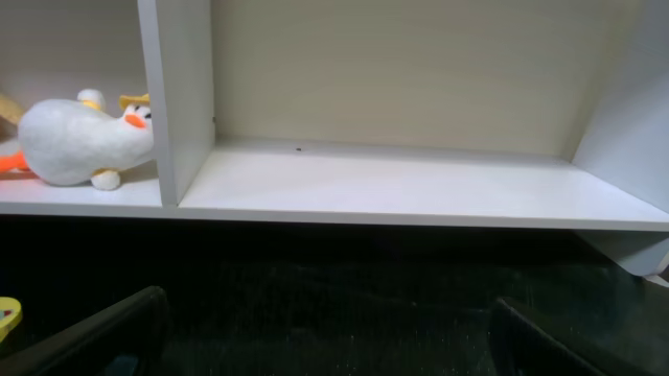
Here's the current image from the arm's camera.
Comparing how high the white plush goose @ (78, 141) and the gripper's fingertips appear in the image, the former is higher.
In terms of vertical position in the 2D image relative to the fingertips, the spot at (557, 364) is further down.
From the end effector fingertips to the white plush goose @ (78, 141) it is 0.29 m.
